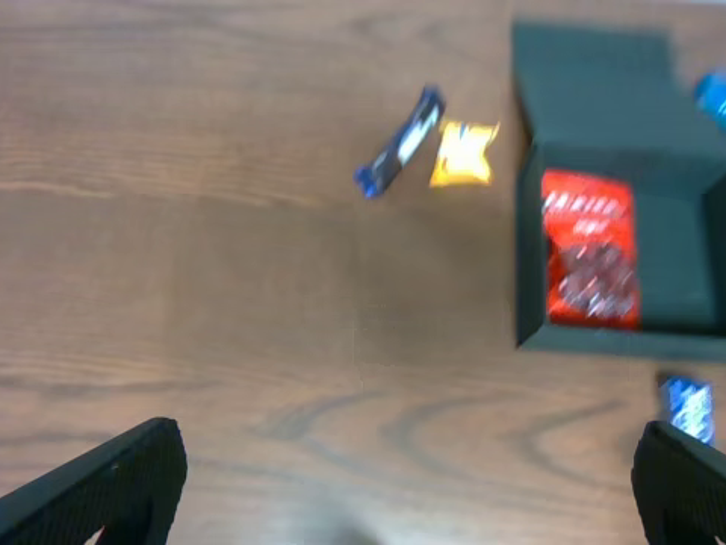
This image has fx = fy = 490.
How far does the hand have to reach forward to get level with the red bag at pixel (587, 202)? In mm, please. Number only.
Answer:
385
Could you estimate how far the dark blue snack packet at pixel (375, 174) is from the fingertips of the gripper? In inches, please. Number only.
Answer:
16
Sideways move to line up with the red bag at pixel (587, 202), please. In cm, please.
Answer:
18 right
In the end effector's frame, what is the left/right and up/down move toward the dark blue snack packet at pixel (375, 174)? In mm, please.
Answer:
30 left and 55 down
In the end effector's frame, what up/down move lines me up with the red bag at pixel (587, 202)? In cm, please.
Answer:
7 down
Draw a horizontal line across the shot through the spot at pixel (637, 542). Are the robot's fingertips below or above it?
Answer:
above
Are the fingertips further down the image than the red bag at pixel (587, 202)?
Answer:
yes
